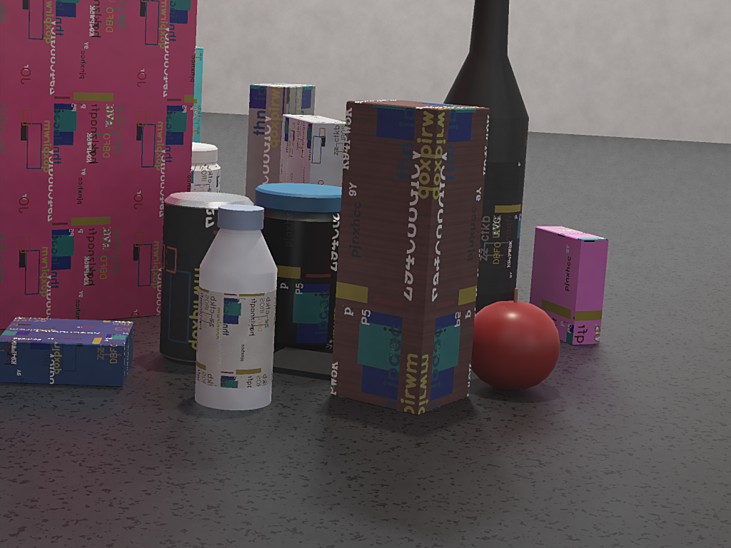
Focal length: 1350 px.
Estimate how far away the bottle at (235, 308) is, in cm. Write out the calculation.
True size ≈ 13.4 cm
Opposite edges: (232, 410), (240, 204)
Size in pixels = √((240 - 232)² + (410 - 204)²) = 206 px
Distance = focal length · true size / size in pixels = 1350 · 13.4 / 206 = 87.8 cm
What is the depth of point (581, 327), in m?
1.137
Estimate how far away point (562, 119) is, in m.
3.901
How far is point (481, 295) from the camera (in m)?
1.128
